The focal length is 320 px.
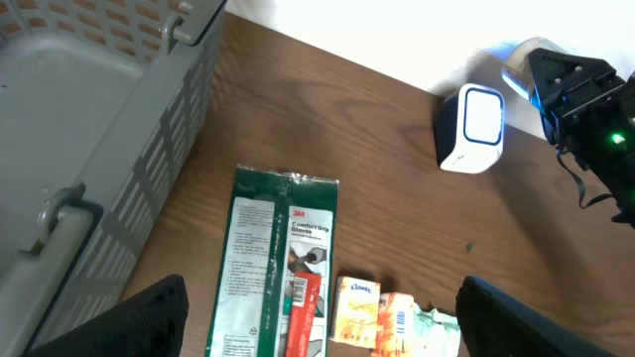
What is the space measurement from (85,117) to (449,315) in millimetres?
532

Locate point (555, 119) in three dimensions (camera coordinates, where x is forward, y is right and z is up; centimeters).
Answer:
(35.7, 26.3, 6.7)

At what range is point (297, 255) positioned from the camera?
1.314ft

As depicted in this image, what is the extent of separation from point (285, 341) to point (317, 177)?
0.704 feet

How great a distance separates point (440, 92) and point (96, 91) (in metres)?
0.53

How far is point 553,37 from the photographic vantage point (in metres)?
0.45

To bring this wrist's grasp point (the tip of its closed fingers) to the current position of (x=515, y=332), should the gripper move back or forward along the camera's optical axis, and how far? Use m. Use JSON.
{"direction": "back", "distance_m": 0.026}

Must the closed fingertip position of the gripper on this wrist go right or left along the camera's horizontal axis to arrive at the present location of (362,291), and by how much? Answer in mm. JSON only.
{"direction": "right", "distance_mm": 52}

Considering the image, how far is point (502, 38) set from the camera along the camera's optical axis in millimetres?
465

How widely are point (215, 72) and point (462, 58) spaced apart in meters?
0.38

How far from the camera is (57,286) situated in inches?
5.68

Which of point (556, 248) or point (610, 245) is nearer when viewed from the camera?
point (556, 248)

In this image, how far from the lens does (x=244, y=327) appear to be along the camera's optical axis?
13.95 inches

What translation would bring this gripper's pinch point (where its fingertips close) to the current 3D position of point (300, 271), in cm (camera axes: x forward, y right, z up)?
(29.8, -2.3, -7.9)

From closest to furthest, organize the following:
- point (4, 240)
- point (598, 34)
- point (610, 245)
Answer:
point (4, 240)
point (598, 34)
point (610, 245)

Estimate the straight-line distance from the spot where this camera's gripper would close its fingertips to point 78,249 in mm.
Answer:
128

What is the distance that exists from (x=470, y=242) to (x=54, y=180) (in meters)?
0.55

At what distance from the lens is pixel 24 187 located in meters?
0.33

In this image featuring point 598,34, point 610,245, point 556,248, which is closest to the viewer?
point 598,34

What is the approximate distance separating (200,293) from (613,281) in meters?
0.68

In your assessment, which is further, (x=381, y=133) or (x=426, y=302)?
(x=381, y=133)

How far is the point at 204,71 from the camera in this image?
11.18 inches

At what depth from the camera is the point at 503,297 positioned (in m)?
0.08

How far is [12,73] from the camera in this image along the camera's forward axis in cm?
36.8

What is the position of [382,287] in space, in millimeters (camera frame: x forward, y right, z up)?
(432, 84, -145)

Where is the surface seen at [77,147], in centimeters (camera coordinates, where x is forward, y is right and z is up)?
(36.3, -27.6, 3.6)

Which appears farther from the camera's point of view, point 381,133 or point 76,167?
point 381,133
